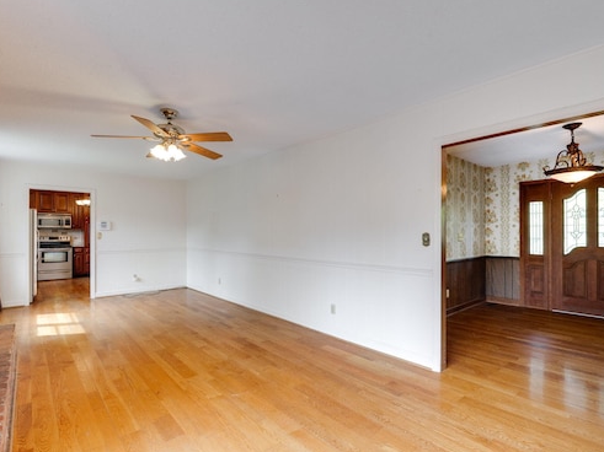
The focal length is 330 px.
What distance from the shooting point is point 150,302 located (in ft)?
18.9

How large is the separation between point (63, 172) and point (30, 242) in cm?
133

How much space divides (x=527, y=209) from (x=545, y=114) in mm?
3807

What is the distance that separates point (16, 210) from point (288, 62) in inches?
221

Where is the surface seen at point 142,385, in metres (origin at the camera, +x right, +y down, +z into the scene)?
(-1.33, 1.32, 2.70)

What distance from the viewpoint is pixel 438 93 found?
9.67ft

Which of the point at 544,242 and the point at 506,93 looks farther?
the point at 544,242

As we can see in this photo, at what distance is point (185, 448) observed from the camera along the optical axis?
195cm

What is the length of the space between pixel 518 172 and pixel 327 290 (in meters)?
3.99

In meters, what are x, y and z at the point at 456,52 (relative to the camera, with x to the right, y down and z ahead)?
(1.02, -1.15, 2.28)

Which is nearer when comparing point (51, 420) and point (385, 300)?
point (51, 420)

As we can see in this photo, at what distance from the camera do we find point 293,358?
3354 mm

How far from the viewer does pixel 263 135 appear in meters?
4.09

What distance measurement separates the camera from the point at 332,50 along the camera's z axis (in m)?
2.22

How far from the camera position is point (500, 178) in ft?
19.5

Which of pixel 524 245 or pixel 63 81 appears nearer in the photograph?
pixel 63 81

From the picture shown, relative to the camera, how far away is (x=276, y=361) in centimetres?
325

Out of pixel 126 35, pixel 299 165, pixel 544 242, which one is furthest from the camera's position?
pixel 544 242

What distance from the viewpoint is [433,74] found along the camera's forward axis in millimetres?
2588

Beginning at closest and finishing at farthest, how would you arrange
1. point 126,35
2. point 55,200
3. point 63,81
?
point 126,35, point 63,81, point 55,200

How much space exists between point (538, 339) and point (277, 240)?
3430 mm

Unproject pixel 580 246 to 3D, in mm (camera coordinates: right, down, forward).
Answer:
(4189, 311, 5261)

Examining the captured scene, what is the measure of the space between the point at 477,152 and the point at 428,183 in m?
2.32
